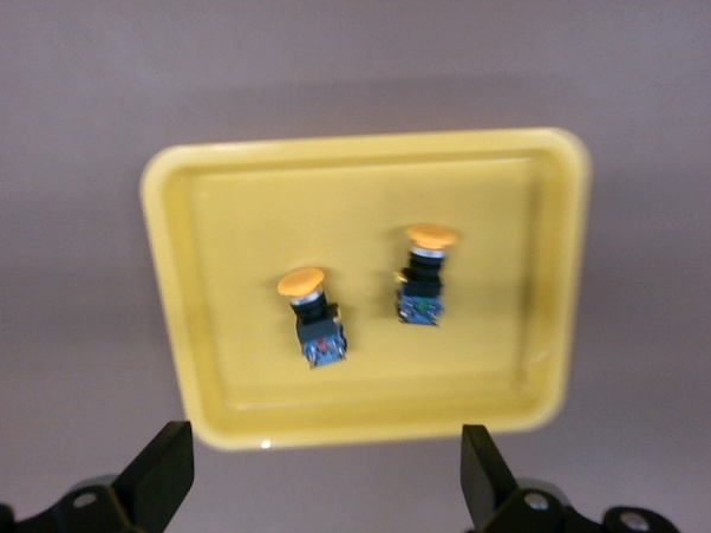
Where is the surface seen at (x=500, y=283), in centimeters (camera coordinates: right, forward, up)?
(12.2, 38.4, -1.4)

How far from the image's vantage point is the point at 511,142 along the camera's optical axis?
12.75 inches

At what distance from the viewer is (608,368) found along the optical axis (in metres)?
0.412

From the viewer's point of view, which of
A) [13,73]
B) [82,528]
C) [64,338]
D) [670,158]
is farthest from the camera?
[64,338]

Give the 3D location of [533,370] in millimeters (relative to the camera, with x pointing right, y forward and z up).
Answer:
(161, 410, -94)

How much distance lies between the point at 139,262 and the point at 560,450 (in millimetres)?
423

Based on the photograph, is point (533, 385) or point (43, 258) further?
point (533, 385)

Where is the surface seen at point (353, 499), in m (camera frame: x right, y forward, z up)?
(-0.002, 0.451, -0.231)

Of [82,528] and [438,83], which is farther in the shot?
[438,83]

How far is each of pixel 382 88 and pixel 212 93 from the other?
0.123m

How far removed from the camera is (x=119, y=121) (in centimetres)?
33.6

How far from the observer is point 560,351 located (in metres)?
0.386

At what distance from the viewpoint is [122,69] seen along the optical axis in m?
0.325

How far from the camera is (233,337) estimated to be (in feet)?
1.287

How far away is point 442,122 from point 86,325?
334 mm

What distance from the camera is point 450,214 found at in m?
0.364

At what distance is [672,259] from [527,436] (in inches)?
8.11

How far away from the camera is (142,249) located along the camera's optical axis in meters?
0.367

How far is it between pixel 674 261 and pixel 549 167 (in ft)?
0.478

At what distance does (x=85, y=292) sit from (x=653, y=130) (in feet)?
1.545

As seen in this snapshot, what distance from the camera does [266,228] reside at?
1.193 feet

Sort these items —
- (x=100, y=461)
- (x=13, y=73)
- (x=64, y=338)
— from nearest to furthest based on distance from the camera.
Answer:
(x=13, y=73), (x=64, y=338), (x=100, y=461)
